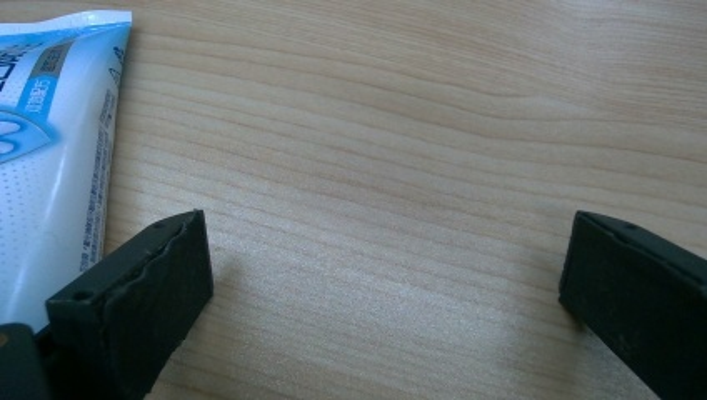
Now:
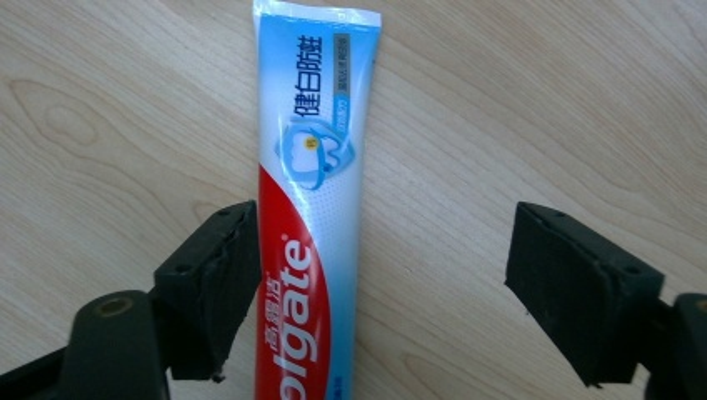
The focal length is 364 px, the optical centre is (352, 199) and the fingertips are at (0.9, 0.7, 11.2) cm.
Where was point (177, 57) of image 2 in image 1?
out of view
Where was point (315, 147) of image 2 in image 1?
out of view
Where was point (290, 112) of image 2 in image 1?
out of view
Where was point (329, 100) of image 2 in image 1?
[19, 84]
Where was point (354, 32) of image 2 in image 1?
[92, 31]
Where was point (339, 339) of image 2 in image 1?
out of view
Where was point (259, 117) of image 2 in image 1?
out of view
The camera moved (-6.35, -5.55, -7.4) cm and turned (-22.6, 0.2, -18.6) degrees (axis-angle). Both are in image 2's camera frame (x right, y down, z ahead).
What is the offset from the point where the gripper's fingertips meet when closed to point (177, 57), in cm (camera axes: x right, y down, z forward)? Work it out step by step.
Match in image 1: out of view, so can't triangulate
Estimated depth ≈ 16.5 cm
Right of the camera = (x − centre x) × depth ÷ focal length = (177 − 352) × 16.5 ÷ 364 = -7.9 cm
Down from the camera = (y − centre y) × depth ÷ focal length = (57 − 199) × 16.5 ÷ 364 = -6.4 cm
Offset = (right, down, depth) − fingertips = (-7.9, -6.4, 16.5) − (0.9, 0.7, 11.2) = (-8.8, -7.1, 5.3) cm
Is that point where the fingertips would close? no
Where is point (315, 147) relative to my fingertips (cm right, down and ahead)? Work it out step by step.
Match in image 1: out of view, so can't triangulate
Estimated depth ≈ 14.4 cm
Right of the camera = (x − centre x) × depth ÷ focal length = (315 − 352) × 14.4 ÷ 364 = -1.5 cm
Down from the camera = (y − centre y) × depth ÷ focal length = (147 − 199) × 14.4 ÷ 364 = -2.1 cm
Offset = (right, down, depth) − fingertips = (-1.5, -2.1, 14.4) − (0.9, 0.7, 11.2) = (-2.4, -2.8, 3.2) cm
Is that point where the fingertips would close? no
